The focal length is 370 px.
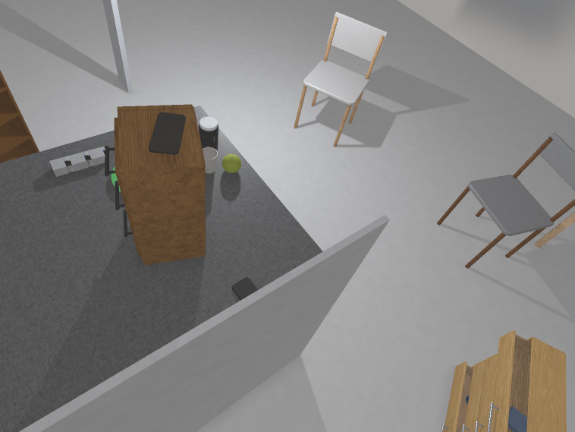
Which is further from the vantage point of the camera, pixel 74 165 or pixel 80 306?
pixel 74 165

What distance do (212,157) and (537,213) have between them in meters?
2.139

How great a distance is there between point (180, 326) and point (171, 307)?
7.2cm

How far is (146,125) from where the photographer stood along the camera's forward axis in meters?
1.014

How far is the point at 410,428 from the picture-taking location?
1.973 metres

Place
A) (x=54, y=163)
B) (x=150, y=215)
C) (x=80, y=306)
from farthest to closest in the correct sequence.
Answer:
(x=54, y=163) → (x=80, y=306) → (x=150, y=215)

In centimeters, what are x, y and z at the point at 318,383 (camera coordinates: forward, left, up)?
(202.7, -16.5, -89.7)

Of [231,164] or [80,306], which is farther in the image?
[231,164]

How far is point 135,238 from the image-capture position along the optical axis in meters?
1.172

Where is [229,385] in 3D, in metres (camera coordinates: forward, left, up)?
(1.440, 0.222, -0.647)

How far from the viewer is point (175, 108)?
1075 mm

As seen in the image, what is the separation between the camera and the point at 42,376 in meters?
1.026

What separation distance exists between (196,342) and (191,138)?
20.77 inches

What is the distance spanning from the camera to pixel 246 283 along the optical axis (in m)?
1.286

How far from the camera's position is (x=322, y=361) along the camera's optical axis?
2098 mm

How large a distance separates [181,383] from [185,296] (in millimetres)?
305

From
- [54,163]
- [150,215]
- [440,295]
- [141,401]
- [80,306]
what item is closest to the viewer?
[141,401]

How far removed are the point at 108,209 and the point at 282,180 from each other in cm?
162.5

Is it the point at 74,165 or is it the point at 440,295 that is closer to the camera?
the point at 74,165

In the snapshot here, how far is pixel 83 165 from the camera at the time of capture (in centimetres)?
144.7

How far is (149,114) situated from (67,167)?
0.591 m

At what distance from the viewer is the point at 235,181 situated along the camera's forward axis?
156.0cm

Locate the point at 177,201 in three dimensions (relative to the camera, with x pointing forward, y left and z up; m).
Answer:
(1.050, 0.308, 0.041)
